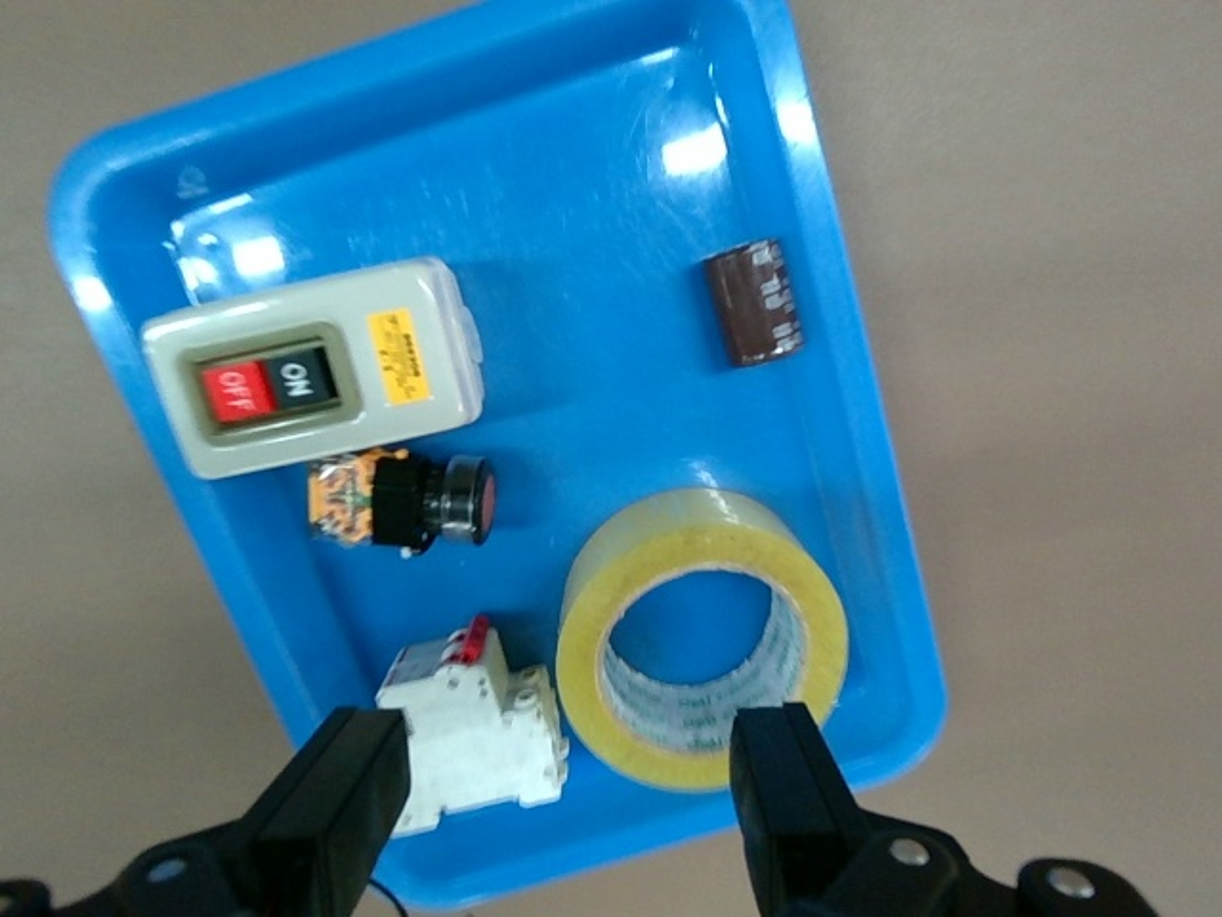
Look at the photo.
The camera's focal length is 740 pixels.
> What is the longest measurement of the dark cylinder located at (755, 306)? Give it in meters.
around 0.042 m
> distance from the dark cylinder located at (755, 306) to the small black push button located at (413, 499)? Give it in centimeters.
Around 14.5 cm, point to point.
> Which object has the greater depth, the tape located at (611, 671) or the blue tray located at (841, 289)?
The tape sits farther back.
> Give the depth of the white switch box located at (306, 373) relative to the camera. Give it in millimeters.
241 mm.
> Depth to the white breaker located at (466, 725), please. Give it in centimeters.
Estimated at 29.6 cm.
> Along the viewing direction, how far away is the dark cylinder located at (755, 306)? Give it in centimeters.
I'd say 26.8 cm.
